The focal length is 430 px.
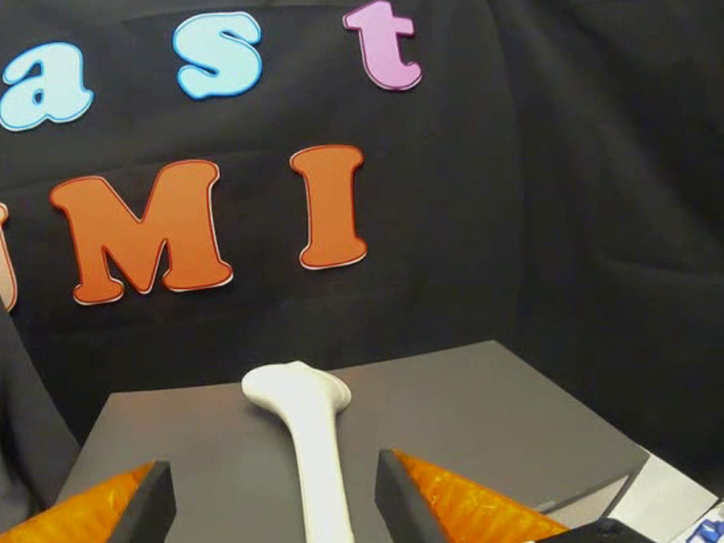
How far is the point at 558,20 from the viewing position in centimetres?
85.9

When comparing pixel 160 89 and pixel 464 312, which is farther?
pixel 464 312

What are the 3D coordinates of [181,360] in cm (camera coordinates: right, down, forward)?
(-42.9, 24.6, 95.8)

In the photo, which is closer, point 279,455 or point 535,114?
point 279,455

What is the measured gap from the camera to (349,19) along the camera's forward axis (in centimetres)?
89.1

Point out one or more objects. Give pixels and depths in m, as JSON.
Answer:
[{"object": "steamer", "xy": [316, 459], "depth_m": 0.323}, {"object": "desk", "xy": [470, 418], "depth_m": 0.425}, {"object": "black cloth wall", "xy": [603, 194], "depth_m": 0.922}]

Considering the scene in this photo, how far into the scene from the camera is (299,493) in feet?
1.04

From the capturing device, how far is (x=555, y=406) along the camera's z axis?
42.8 centimetres

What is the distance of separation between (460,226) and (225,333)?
0.68 metres

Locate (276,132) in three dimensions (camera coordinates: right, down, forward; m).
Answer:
(-0.177, -0.357, 0.908)

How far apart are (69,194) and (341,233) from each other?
2.081ft

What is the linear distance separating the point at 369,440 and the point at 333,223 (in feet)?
2.31

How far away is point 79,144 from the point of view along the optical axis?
2.434 ft

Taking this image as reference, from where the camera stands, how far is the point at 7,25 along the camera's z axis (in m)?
0.58

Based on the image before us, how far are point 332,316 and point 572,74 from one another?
3.136 feet

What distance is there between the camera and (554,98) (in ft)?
3.17

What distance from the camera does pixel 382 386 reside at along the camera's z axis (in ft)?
1.65

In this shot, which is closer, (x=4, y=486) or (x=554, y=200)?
(x=4, y=486)
